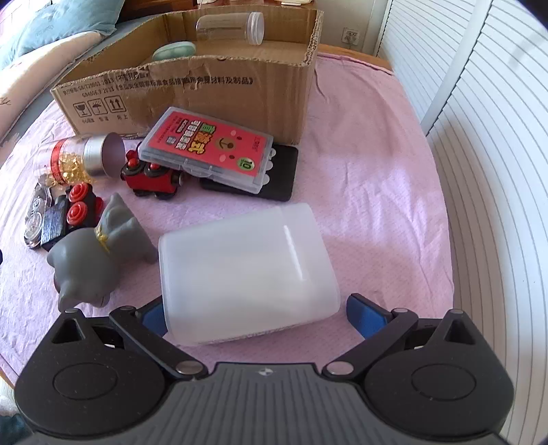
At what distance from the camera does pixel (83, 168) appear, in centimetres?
Pixel (83, 168) sits about 16.6 centimetres away.
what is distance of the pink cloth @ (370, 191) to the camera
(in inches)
Around 7.5 inches.
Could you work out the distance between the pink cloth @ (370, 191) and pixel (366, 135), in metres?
Somewhere around 0.071 metres.
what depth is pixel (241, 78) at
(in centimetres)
That's 14.9 centimetres.
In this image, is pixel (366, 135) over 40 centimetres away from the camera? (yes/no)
no
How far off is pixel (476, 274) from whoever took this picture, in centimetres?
Depth: 30.6 centimetres.
